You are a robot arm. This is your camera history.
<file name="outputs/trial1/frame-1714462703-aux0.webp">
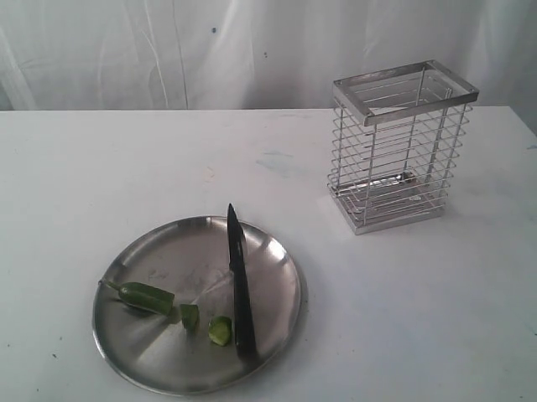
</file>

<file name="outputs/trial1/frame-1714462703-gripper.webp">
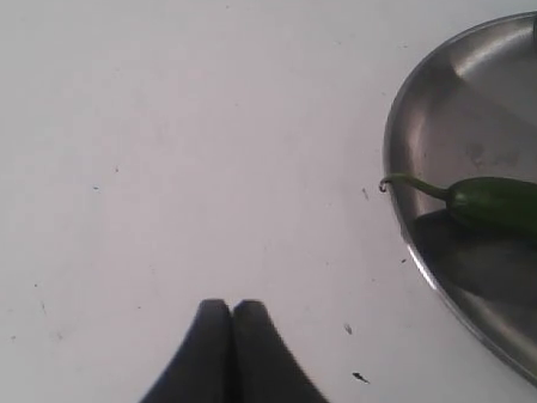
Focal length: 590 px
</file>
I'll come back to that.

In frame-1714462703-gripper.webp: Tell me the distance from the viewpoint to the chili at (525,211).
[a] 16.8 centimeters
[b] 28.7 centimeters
[b] 28.7 centimeters
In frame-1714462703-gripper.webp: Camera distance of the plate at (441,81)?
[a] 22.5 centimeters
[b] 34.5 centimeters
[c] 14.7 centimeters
[b] 34.5 centimeters
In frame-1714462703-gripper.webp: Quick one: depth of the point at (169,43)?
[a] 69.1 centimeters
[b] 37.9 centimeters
[b] 37.9 centimeters
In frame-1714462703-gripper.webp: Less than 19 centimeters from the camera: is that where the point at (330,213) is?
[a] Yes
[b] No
[b] No
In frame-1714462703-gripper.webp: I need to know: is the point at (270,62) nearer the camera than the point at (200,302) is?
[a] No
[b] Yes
[a] No
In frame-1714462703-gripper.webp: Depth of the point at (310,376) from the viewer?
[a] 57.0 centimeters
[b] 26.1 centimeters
[b] 26.1 centimeters
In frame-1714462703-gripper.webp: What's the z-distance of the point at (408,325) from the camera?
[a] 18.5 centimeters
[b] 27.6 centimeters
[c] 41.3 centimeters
[b] 27.6 centimeters
